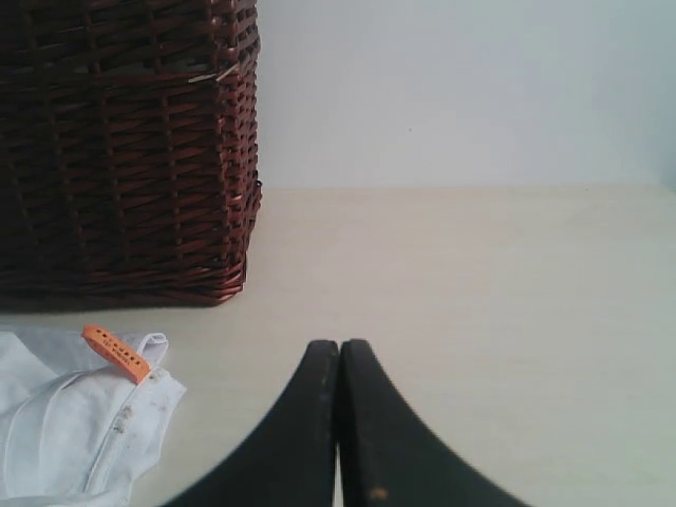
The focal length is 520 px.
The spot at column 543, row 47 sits 0.612 metres from the camera.
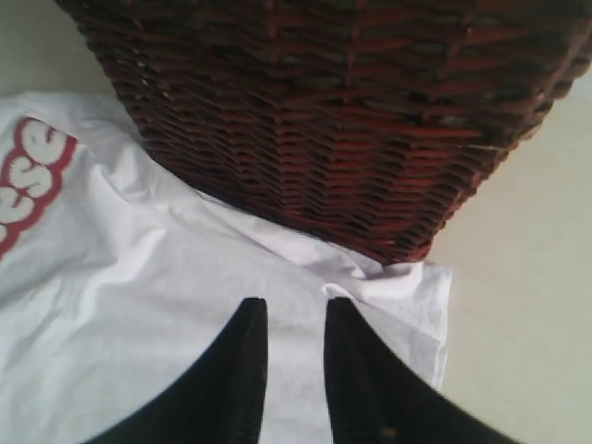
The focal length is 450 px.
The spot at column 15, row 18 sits 0.565 metres from the camera.
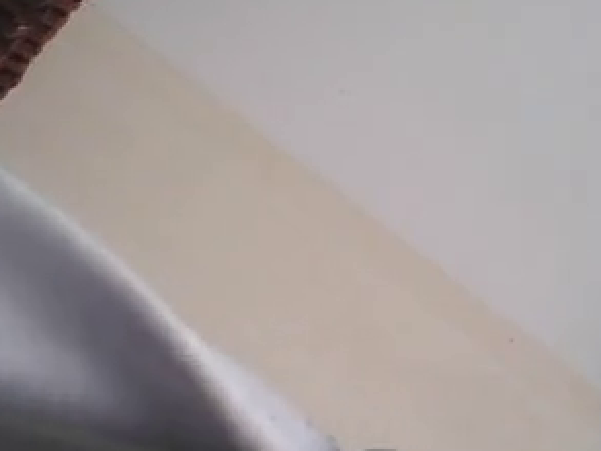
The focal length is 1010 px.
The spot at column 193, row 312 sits 0.631 metres from the camera.
